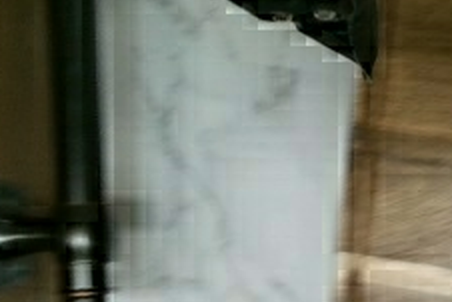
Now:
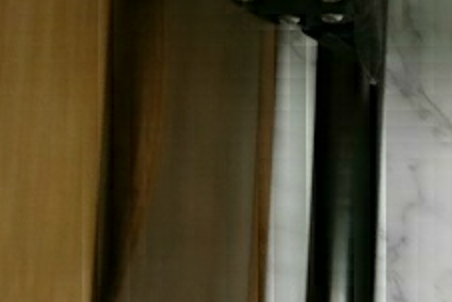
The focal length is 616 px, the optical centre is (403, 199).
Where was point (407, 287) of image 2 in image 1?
[180, 142]
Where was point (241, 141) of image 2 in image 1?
[38, 36]
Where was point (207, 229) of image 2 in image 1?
[7, 89]
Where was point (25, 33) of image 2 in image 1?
out of view
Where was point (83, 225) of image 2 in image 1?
out of view
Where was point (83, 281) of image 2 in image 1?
out of view
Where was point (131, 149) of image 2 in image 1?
out of view
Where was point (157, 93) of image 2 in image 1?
out of view
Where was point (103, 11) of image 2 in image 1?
out of view
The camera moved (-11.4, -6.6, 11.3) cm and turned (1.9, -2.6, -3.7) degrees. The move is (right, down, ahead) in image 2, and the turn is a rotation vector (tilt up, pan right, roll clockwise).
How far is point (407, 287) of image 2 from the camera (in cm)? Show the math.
Match in image 1: (180, 142)
Lens distortion: small
Corrected for the turn = (180, 142) rotated by (-1.9, 2.6, 3.7) degrees = (215, 150)
Parallax in x = 215 - 407 = -192 px
Pixels from centre = 215 - 403 = -188 px
Depth = (focal length * move right - pixels from centre * move ahead) / parallax = (616 * (-11.4) - (-188) * 11.3) / (-192) = (-7022.4 - (-2124.4)) / (-192) = -4898 / (-192) = 25.5 cm
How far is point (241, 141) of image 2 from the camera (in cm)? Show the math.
Match in image 1: (38, 36)
Lens distortion: small
Corrected for the turn = (38, 36) rotated by (-1.9, 2.6, 3.7) degrees = (88, 40)
Parallax in x = 88 - 241 = -153 px
Pixels from centre = 88 - 403 = -315 px
Depth = (focal length * move right - pixels from centre * move ahead) / parallax = (616 * (-11.4) - (-315) * 11.3) / (-153) = (-7022.4 - (-3559.5)) / (-153) = -3462.9 / (-153) = 22.6 cm
